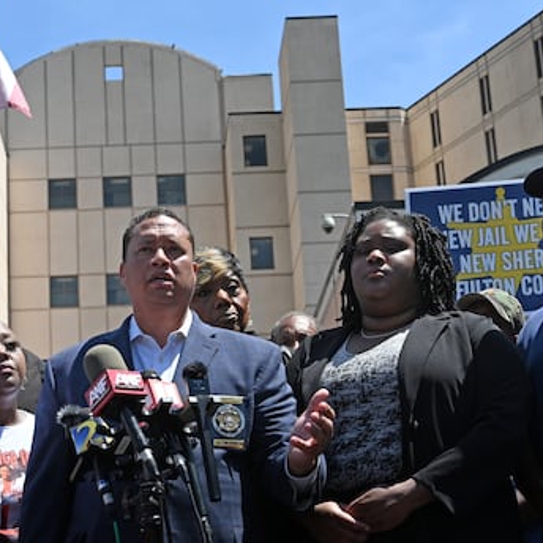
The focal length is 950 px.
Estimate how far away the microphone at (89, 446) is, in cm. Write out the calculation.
Edge pixels: (84, 407), (107, 505)
Physical size across the view ≈ 29.1 cm
Apparent size = √((107 − 84)² + (505 − 407)²) = 101 px
Depth = focal length × physical size / apparent size = 950 × 29.1 / 101 = 273.7 cm
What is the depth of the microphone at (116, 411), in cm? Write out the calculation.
Edge pixels: (112, 345), (109, 481)
Physical size across the view ≈ 37.8 cm
Apparent size = √((112 − 109)² + (481 − 345)²) = 136 px
Depth = focal length × physical size / apparent size = 950 × 37.8 / 136 = 264.0 cm
